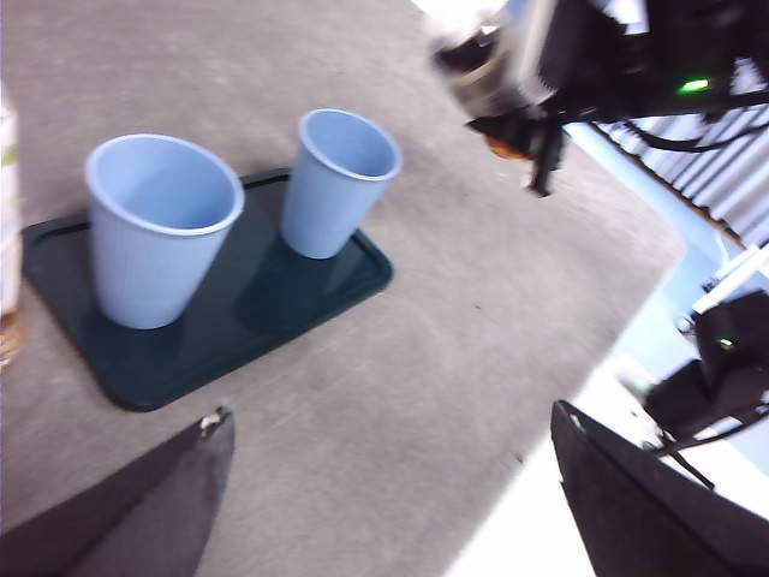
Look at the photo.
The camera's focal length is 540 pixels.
Suppose someone pokes the bottle at (12, 333) so it slides right in the picture; does it go toward the centre or away from the centre of the frame?
toward the centre
If this photo were flipped upside down, would the cup at (166, 201) appear below the bottle at (12, 333)?
yes
If an object sitting exactly at the photo's centre swapped places with the cup at (166, 201), which way would the cup at (166, 201) move, right or left?
right
Of the two sideways gaps around the cup at (166, 201), is the gap to the left border the smaller one?
yes
After a left-right mirror of this image, would the part of the tray at (262, 295) sit in the right or left half?
right
Suppose the bottle at (12, 333) gets flicked horizontally so it leaves the picture as soon as possible. Does it go right or left?
left
